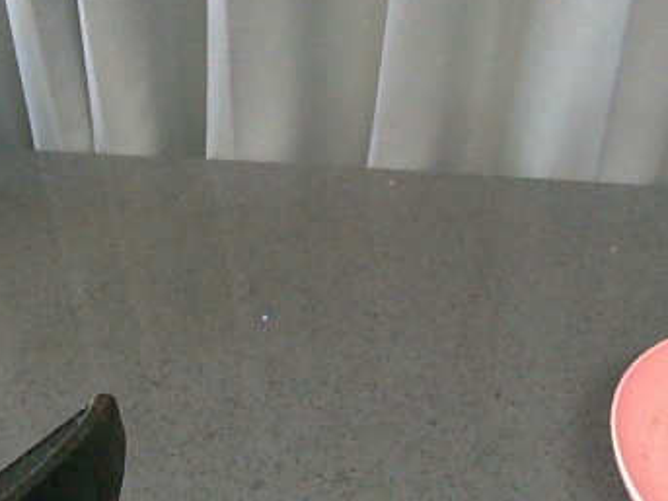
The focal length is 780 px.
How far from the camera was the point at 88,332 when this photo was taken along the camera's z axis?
0.524 m

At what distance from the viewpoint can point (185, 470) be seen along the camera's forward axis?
1.359ft

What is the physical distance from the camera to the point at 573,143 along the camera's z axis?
2.262 feet

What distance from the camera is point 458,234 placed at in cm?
63.0

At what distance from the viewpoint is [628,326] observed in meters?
0.517

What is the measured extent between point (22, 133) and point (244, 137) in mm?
244

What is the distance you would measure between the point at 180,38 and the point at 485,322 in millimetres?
394

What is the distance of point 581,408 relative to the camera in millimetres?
448

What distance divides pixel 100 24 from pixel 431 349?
16.27 inches

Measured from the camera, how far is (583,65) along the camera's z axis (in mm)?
651

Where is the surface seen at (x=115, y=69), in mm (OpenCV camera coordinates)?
(-197, -163, 710)

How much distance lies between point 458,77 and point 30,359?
1.370 feet

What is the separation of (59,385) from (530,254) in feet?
1.156

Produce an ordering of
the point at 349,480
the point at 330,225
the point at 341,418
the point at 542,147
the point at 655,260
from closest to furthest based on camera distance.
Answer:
the point at 349,480, the point at 341,418, the point at 655,260, the point at 330,225, the point at 542,147

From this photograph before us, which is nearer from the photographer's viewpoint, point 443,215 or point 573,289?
point 573,289

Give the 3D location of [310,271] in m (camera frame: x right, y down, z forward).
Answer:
(-0.017, 0.016, 0.583)

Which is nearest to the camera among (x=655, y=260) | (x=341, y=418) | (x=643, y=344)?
(x=341, y=418)

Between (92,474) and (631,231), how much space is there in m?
0.605

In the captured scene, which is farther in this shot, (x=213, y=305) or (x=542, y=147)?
(x=542, y=147)

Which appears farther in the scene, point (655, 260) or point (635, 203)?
point (635, 203)

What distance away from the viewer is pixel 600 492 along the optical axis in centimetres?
39.5

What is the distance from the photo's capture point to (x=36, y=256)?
24.10 inches

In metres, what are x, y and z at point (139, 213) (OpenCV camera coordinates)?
(-0.166, -0.031, 0.671)
